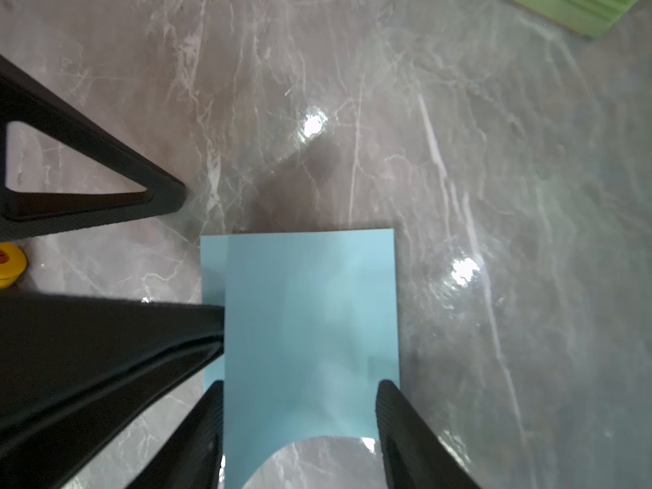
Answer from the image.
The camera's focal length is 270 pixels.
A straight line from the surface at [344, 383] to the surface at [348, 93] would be 11cm long.
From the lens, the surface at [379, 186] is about 11cm away.
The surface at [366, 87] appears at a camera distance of 12cm.
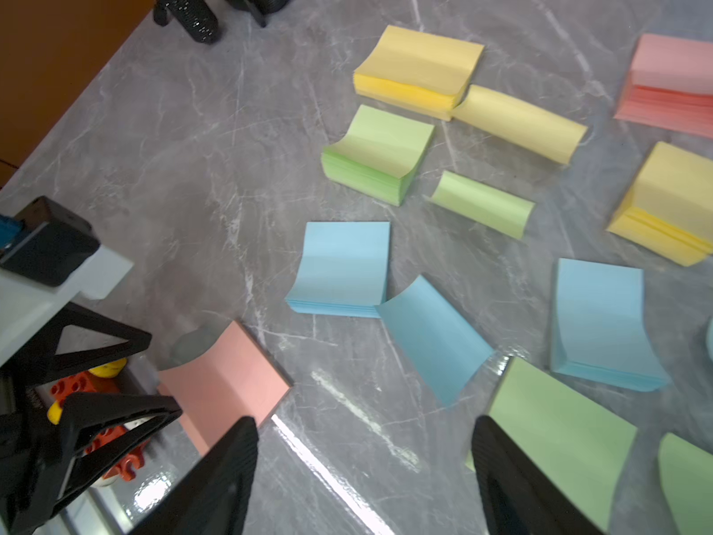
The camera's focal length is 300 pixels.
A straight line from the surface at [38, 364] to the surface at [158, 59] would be 38cm long.
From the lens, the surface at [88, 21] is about 42cm away.
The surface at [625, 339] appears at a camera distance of 19cm.
